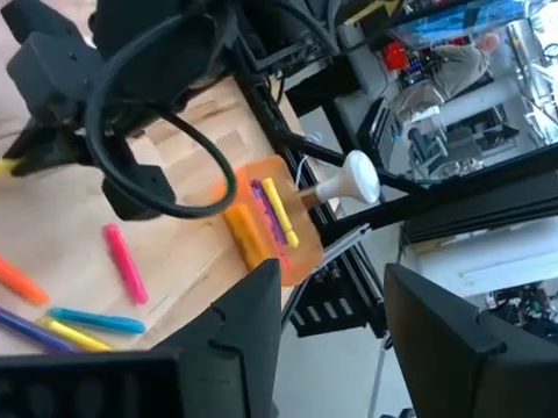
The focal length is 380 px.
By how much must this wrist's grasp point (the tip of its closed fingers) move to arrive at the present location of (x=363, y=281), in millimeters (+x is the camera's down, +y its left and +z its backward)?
(144, -174, -732)

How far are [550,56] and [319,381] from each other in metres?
4.699

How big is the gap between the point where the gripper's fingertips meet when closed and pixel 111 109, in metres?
0.225

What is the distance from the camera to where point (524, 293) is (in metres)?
5.044

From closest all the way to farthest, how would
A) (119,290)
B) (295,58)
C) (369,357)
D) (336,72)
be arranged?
(295,58), (119,290), (336,72), (369,357)

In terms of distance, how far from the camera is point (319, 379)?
6.782 ft

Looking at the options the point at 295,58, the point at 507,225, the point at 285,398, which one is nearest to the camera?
the point at 295,58

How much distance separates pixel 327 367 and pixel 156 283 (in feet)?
6.500

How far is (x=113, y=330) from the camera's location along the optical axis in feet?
1.183

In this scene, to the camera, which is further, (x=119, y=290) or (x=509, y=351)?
(x=119, y=290)

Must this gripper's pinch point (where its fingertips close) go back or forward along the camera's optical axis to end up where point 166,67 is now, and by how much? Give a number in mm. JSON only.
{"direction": "forward", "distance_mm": 114}

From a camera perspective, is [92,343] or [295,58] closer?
[295,58]

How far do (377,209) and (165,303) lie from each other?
449 mm

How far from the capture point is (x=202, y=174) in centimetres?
54.5

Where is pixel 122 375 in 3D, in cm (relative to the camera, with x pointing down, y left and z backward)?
(1.6, 1.5, -3.6)

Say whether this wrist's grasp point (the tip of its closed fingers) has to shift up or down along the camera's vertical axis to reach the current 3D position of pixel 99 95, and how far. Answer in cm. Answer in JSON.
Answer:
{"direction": "up", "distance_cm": 9.0}

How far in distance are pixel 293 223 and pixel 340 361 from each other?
6.376ft

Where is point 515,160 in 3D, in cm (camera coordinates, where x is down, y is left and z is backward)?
(-7.9, -38.8, -59.2)

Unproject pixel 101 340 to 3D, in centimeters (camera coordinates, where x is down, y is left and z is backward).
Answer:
(12.1, 16.2, -35.3)

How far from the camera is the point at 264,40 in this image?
0.278 meters

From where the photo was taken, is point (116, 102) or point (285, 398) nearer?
point (116, 102)

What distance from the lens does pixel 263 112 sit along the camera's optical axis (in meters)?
0.723

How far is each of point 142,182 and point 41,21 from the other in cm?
14.2

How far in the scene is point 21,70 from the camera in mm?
247

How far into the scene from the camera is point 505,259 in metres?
3.779

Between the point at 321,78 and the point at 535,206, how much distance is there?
11.689 ft

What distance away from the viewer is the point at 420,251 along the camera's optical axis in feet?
14.105
